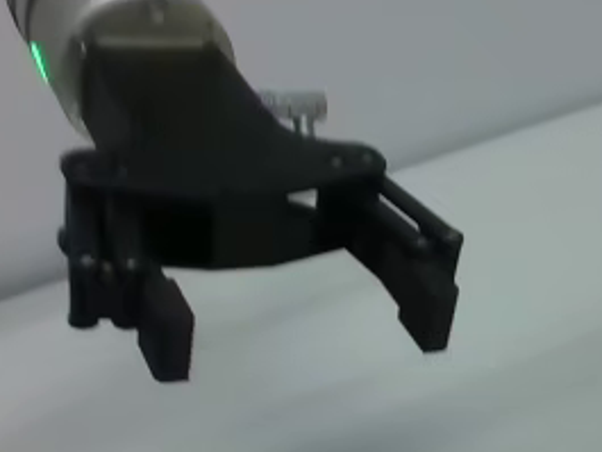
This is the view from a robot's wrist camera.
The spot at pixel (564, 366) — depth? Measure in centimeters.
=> 57 cm
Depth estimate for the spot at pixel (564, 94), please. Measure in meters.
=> 0.93 m
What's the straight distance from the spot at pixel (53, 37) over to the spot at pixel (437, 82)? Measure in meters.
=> 0.45 m
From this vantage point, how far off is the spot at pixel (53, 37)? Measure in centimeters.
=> 50 cm
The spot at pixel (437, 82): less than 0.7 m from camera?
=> nope
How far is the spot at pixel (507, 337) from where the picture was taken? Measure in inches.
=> 24 in
